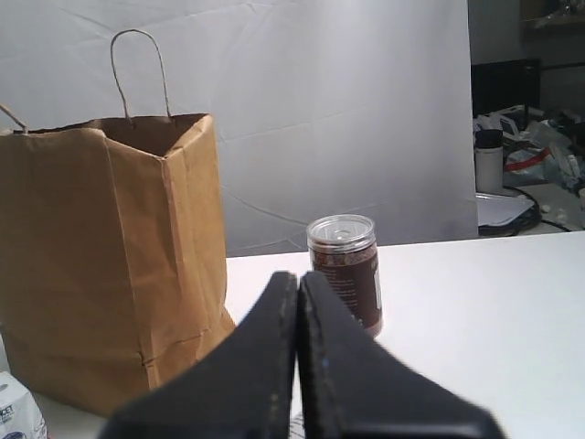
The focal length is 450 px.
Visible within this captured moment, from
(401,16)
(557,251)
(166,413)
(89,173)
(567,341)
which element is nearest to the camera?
(166,413)

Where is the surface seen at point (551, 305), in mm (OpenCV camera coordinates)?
(304, 122, 532)

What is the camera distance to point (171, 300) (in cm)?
41.2

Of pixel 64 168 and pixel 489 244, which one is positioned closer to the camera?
pixel 64 168

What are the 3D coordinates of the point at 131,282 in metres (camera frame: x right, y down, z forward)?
(-0.139, 0.071, 0.391)

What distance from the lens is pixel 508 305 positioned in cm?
54.0

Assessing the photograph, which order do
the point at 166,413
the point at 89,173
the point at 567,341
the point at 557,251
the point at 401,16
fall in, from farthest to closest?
the point at 401,16, the point at 557,251, the point at 567,341, the point at 89,173, the point at 166,413

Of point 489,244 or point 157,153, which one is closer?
point 157,153

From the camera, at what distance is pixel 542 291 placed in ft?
1.841

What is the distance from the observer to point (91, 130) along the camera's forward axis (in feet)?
1.185

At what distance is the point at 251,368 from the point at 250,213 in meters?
0.974

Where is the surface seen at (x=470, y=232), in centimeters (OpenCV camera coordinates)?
(38.9, 7.1, 98.9)

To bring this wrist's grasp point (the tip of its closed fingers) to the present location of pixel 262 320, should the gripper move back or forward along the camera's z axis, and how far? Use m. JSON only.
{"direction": "back", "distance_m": 0.032}

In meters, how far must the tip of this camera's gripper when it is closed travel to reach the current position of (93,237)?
0.314

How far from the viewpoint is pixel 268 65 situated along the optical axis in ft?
3.095

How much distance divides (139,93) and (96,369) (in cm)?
68.7

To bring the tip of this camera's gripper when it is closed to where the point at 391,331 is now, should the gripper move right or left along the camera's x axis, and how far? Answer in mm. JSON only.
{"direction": "right", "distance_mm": 112}

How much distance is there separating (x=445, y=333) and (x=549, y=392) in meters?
0.117

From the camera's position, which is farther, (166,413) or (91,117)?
(91,117)

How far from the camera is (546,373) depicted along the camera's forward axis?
1.405 ft

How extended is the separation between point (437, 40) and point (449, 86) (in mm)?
92

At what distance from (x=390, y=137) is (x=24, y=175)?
0.732 meters

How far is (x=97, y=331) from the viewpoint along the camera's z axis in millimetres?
413

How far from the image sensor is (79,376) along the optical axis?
17.28 inches

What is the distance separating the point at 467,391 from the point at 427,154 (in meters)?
0.618

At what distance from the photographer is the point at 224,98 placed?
38.27 inches

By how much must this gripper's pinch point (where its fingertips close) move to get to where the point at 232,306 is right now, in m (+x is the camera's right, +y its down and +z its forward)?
(-0.082, 0.111, 0.492)
